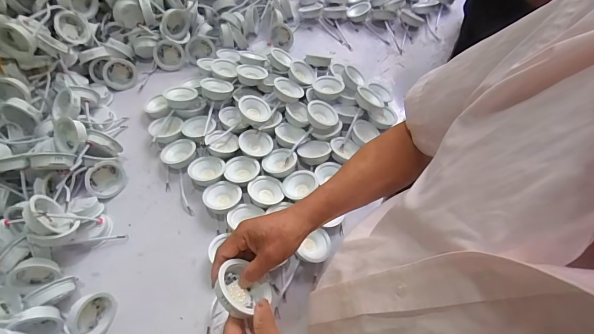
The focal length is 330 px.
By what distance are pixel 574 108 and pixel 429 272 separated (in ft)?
0.450

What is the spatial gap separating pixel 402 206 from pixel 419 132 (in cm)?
13.0

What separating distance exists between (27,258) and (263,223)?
0.423 metres

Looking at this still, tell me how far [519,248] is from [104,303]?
59.1 centimetres

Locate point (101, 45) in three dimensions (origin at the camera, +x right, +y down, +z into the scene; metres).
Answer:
(-0.453, -0.282, 0.778)

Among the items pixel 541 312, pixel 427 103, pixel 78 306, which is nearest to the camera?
pixel 541 312

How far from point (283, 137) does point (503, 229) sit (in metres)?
0.557

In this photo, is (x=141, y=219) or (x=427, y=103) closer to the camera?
(x=427, y=103)

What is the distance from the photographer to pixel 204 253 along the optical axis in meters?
0.609

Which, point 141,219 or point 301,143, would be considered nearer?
point 141,219

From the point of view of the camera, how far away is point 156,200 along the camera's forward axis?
665 millimetres

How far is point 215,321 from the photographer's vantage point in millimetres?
550

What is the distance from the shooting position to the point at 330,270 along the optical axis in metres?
0.375

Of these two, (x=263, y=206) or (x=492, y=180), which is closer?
(x=492, y=180)

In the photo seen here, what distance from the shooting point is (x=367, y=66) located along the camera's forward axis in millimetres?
887

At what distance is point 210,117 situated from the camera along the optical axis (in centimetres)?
74.2

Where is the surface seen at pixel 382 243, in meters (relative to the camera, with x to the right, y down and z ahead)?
(0.085, 0.077, 0.335)

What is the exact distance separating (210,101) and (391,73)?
475 millimetres

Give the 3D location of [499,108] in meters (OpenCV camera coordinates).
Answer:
(0.158, -0.045, 0.260)

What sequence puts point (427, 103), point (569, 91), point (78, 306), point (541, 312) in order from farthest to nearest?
point (78, 306) > point (427, 103) > point (569, 91) > point (541, 312)

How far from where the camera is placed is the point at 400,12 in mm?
977

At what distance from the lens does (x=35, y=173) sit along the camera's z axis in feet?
2.005

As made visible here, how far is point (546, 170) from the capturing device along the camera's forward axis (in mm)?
192
